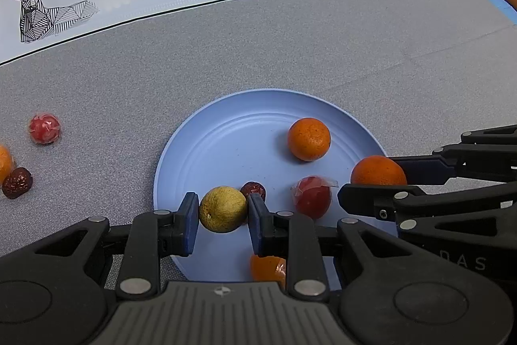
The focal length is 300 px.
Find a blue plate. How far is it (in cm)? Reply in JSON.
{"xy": [232, 143], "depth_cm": 26.1}
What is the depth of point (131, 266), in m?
0.068
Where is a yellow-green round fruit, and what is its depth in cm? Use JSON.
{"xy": [223, 206], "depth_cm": 14.2}
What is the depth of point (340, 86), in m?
0.323
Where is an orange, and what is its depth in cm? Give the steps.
Pixel: (309, 137)
Edges: (309, 117), (309, 161)
Size in the image = 161 - 117 = 44 px
True size ~ 3.7 cm
Distance from the camera = focal length * true size / size in the image = 300 * 3.7 / 44 = 25.2 cm
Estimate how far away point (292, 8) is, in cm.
41.7
